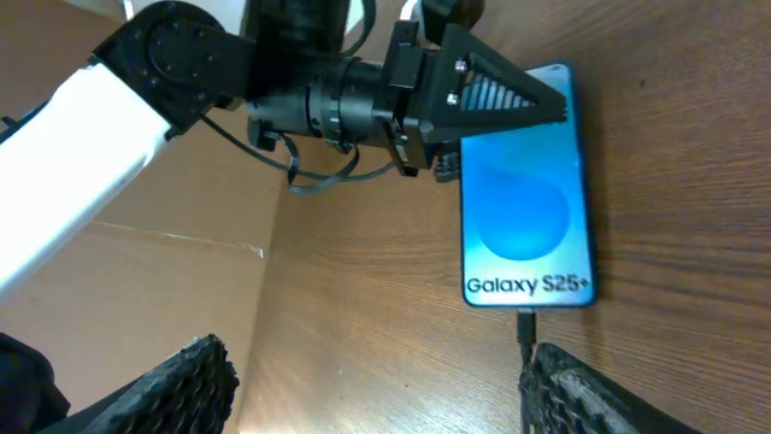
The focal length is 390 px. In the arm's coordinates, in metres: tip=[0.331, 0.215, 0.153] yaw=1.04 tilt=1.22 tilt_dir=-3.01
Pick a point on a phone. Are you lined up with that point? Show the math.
Phone: pixel (528, 247)
Going straight down, the gripper lands at: (700, 373)
Offset right in the picture ≈ -0.061 m
Offset up in the picture ≈ 0.072 m
Picture right, in the arm's axes = (cos(yaw), sin(yaw)) = (cos(1.04), sin(1.04)) = (0.506, 0.862)
Picture up, in the arm's axes = (-sin(yaw), cos(yaw)) = (-0.862, 0.506)
Move = offset right · picture right + offset up · picture up = -0.061 · (0.506, 0.862) + 0.072 · (-0.862, 0.506) = (-0.093, -0.016) m
New position = tip + move = (0.331, 0.215) + (-0.093, -0.016) = (0.238, 0.199) m
Length of the move = √((-0.093)² + (-0.016)²) = 0.094 m
Lined up (within 0.02 m)? 0.094 ≥ 0.02, so no
